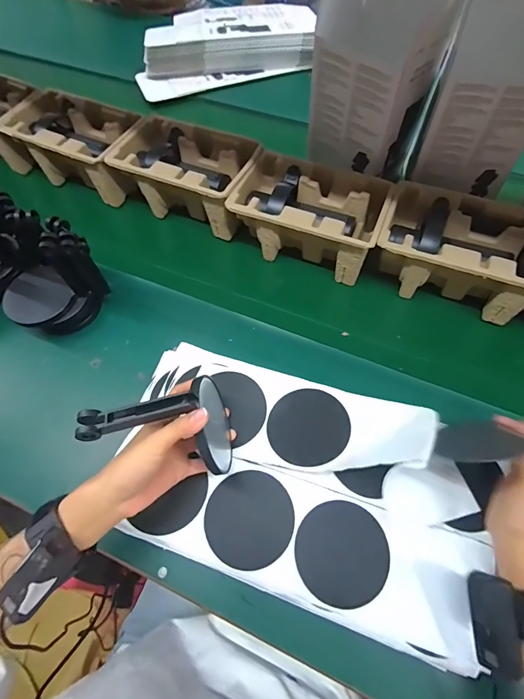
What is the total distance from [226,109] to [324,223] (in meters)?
0.624

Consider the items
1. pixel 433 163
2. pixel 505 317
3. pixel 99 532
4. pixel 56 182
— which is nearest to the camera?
pixel 99 532

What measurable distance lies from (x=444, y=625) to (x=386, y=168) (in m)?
0.662

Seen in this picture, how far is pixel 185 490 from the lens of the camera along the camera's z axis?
425 millimetres

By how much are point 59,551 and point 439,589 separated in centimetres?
35.2

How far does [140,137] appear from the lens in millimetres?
639

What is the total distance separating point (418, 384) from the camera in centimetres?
49.0

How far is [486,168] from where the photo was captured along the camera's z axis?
60.4cm

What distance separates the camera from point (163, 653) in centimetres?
40.4

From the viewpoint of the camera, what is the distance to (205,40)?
2.838ft

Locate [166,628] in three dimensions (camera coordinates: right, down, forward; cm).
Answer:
(-11.6, 34.0, 47.3)

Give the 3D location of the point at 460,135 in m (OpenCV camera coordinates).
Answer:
(0.302, -0.326, 0.560)

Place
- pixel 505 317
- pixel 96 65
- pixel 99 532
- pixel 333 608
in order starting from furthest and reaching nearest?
1. pixel 96 65
2. pixel 505 317
3. pixel 333 608
4. pixel 99 532

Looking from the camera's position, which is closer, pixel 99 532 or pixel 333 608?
pixel 99 532

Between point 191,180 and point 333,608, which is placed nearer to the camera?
point 333,608

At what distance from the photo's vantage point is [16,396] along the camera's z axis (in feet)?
2.258

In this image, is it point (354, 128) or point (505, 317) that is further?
point (354, 128)

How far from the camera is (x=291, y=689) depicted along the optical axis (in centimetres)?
42.5

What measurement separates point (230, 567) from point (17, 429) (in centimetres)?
55.6

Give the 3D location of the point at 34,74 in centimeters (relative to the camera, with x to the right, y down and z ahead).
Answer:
(-72.0, -87.3, 117.9)

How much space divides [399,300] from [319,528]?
363 millimetres

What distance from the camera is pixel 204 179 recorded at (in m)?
0.578

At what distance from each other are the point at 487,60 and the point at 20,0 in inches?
51.90
